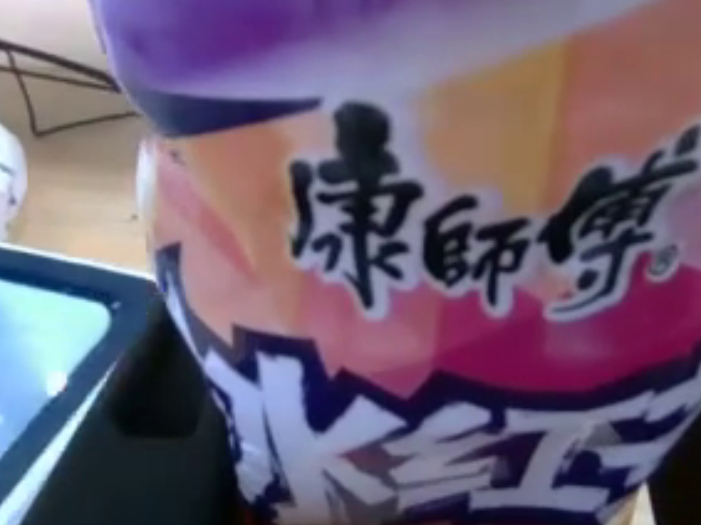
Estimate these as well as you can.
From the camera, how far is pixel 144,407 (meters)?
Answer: Roughly 0.088 meters.
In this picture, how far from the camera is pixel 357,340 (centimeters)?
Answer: Close to 6.4 centimeters.
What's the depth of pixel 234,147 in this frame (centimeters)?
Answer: The camera is 5.7 centimeters from pixel 234,147.
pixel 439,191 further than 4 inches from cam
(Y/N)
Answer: N
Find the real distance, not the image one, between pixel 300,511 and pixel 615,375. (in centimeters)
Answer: About 3.2 centimeters apart.
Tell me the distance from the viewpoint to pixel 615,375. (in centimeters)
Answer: The camera is 6.6 centimeters from pixel 615,375.
